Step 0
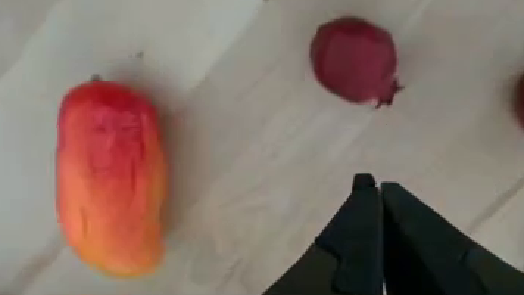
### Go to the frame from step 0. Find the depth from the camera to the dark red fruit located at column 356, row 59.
0.244 m

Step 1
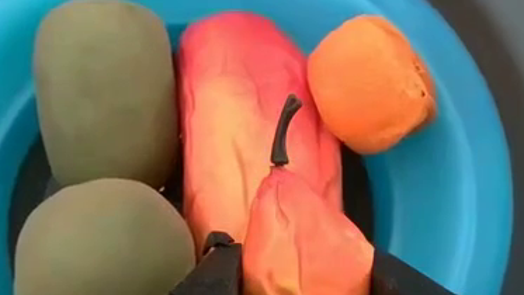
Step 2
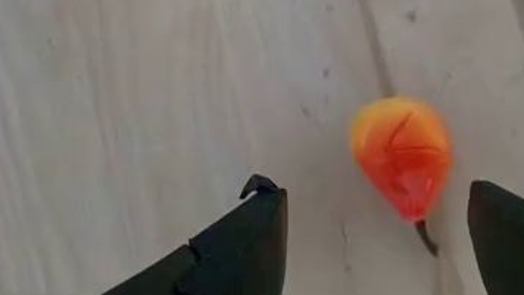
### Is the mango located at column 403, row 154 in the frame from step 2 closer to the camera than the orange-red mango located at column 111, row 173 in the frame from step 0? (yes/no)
yes

